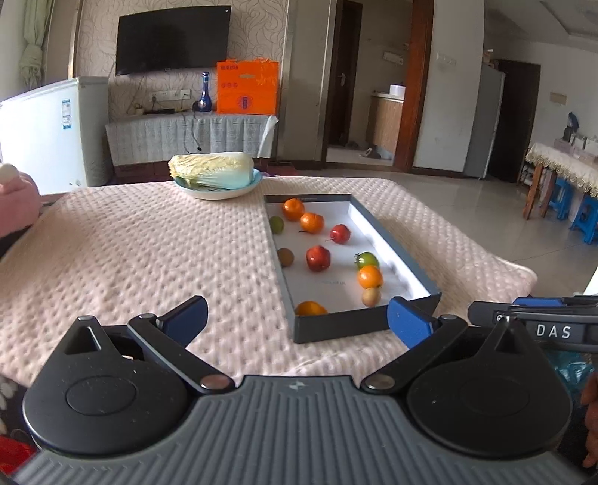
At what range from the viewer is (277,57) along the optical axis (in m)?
1.93

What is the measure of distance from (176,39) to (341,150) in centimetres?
228.1

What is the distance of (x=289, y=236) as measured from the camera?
1.491 ft

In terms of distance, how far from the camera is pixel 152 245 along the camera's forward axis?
403mm

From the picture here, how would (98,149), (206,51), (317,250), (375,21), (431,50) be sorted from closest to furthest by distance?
1. (317,250)
2. (98,149)
3. (206,51)
4. (431,50)
5. (375,21)

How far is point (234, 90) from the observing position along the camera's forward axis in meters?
1.64

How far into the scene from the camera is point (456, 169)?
2.86 meters

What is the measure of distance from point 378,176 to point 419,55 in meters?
1.35

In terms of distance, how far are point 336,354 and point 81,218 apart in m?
0.54

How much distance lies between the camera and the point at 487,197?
2.46 meters

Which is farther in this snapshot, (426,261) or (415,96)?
(415,96)

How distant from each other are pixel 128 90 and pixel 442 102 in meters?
2.97

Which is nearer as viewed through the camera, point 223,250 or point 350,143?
point 223,250

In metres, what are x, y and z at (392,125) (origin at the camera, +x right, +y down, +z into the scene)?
(1.132, -1.299, 3.016)

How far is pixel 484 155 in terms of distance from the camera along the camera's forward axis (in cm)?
288.9

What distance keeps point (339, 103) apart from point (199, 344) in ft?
12.07

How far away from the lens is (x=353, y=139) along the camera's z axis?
3.65 m

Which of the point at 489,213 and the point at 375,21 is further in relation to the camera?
the point at 375,21

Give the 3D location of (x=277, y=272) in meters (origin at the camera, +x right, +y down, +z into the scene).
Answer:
(-0.025, 0.048, 0.340)

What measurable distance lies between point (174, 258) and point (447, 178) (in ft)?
10.64

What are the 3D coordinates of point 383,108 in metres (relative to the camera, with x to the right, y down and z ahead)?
(1.087, -1.601, 3.171)

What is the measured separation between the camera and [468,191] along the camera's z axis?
8.364 feet

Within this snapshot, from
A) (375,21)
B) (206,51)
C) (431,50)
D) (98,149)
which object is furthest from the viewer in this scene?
(375,21)
